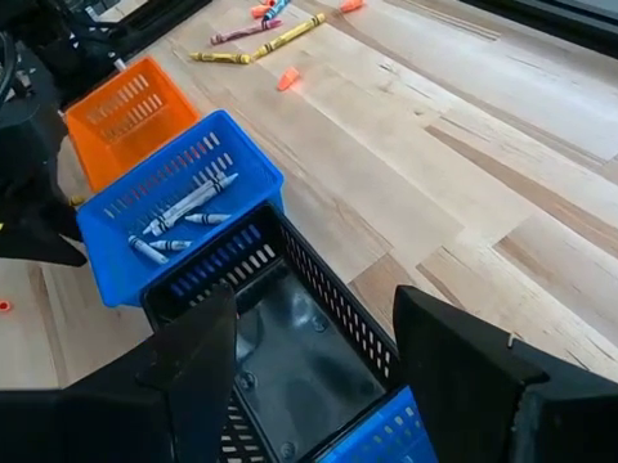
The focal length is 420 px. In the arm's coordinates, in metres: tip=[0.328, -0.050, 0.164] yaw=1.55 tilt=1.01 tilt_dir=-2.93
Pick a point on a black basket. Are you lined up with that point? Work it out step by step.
Black basket: at (300, 347)
Where the gripper would land if lowered straight down: (404, 422)
Error right in the image ≈ -0.061 m
Error up in the image ≈ 0.051 m
Image right, in the arm's axes = (cos(yaw), sin(yaw)) = (cos(1.55), sin(1.55)) = (0.021, 1.000)
Image up, in the arm's axes = (-sin(yaw), cos(yaw)) = (-1.000, 0.021)
Move = error right * image right + error up * image up = -0.061 * (0.021, 1.000) + 0.051 * (-1.000, 0.021) = (-0.052, -0.060) m
Target = tip + move = (0.328, -0.050) + (-0.052, -0.060) = (0.276, -0.110) m
Length of the move = sqrt((-0.052)^2 + (-0.060)^2) = 0.079 m
Lined up (within 0.02 m)? 0.079 >= 0.02, so no
